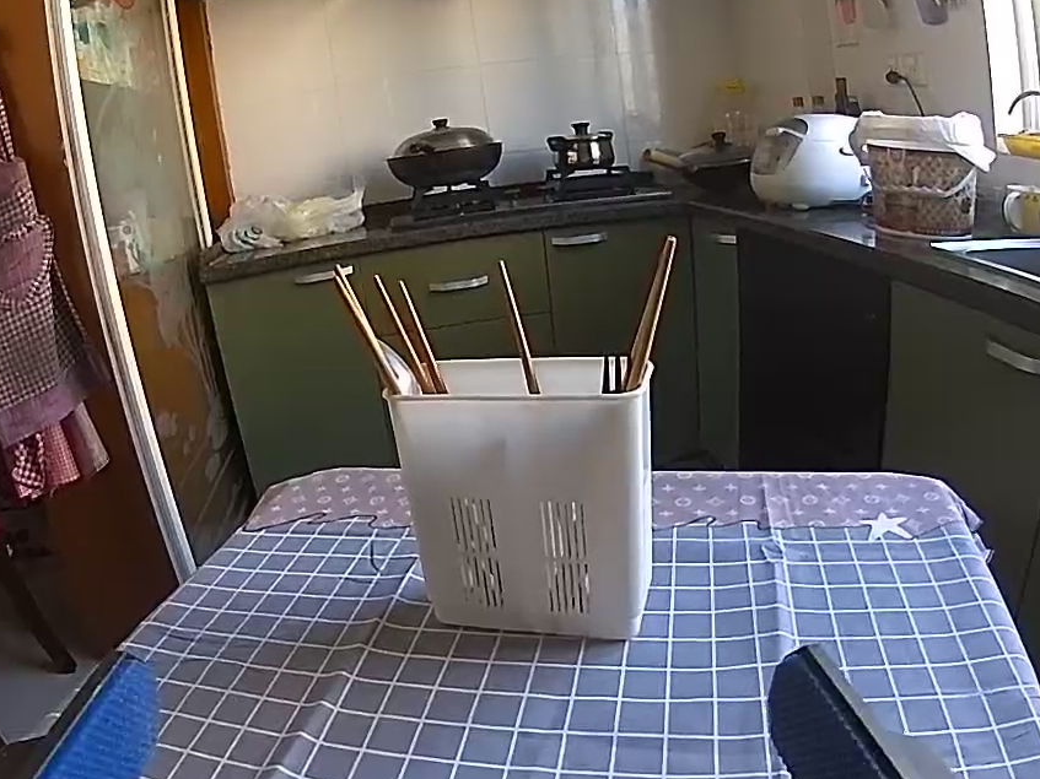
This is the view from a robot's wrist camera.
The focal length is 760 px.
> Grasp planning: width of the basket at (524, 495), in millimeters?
139 mm
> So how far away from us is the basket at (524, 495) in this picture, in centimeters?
41.4 cm
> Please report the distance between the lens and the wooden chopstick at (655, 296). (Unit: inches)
15.8 in
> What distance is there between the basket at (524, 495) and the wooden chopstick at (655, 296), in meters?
0.132 m
